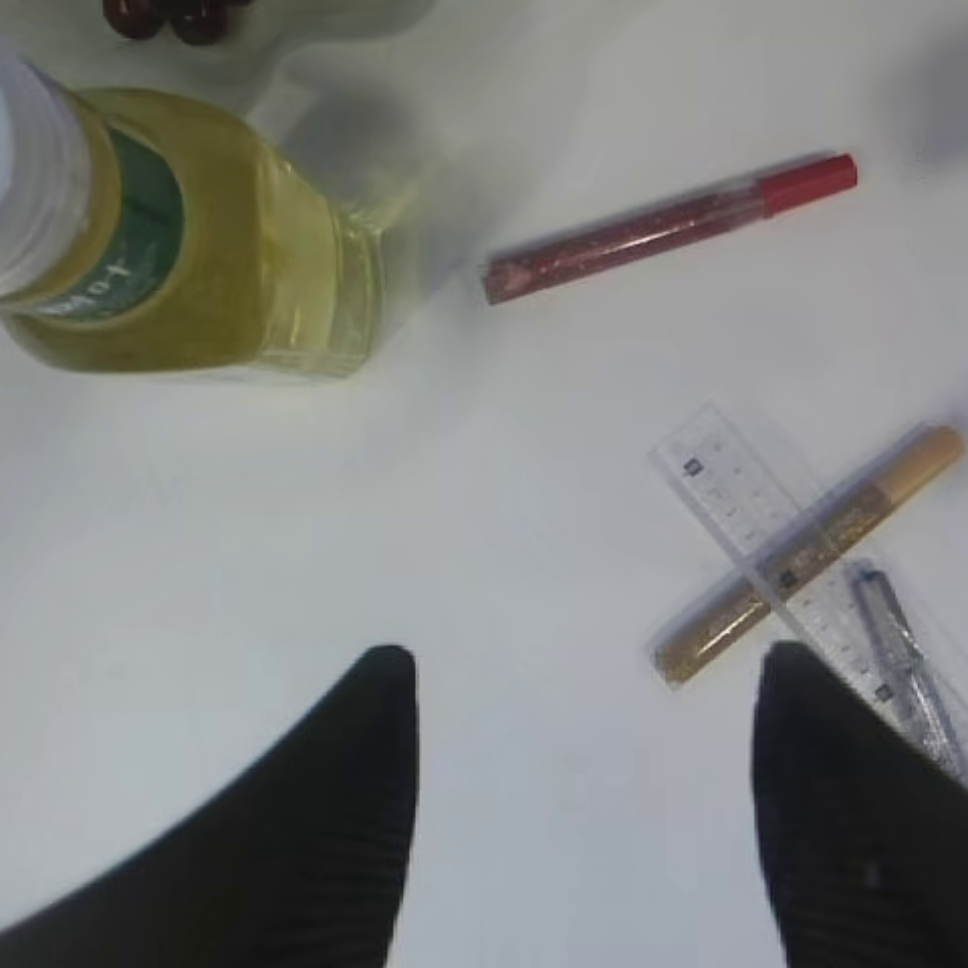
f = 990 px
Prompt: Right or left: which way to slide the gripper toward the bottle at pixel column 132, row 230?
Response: From what I can see, left.

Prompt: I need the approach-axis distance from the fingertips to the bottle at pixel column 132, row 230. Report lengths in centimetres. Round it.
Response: Something like 8 centimetres.

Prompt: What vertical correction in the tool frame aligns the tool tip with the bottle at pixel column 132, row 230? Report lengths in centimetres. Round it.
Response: Just 5 centimetres up.

